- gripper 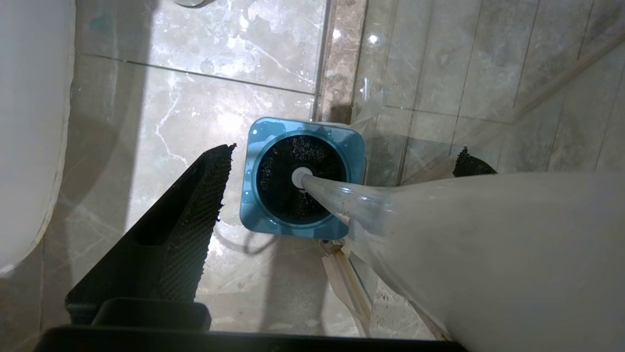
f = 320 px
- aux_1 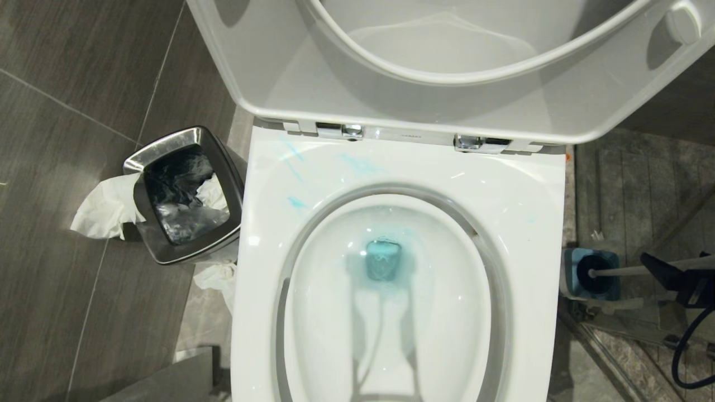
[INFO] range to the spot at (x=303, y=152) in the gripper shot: 256 millimeters
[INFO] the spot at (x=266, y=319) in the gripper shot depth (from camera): 453 millimeters
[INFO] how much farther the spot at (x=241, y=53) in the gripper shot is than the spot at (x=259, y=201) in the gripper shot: 143 millimeters
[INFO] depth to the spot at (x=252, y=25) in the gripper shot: 394 millimeters
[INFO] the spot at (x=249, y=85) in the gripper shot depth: 402 millimeters
